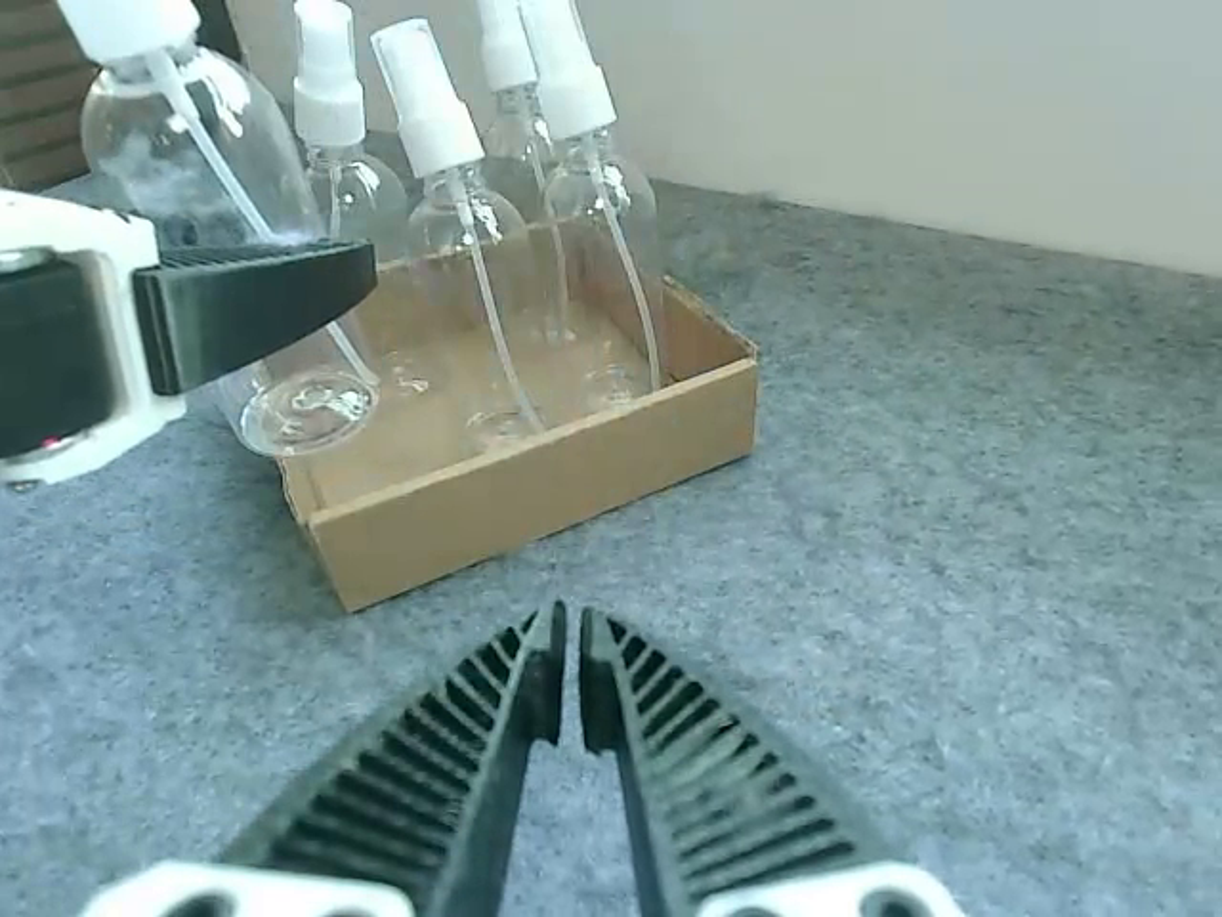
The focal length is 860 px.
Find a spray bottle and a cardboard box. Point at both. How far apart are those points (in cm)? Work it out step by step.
Spray bottle: pixel (600, 199), depth ≈ 28.4 cm
Cardboard box: pixel (396, 507), depth ≈ 25.2 cm
Difference across the image ≈ 11.6 cm
Depth difference = 28.4 − 25.2 = 3.2 cm
Distance = √(difference across the image² + depth difference²) = √(11.6² + 3.2²) = 12.0 cm
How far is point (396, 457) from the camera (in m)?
0.325
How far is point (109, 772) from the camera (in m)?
0.232
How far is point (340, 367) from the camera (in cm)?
22.4
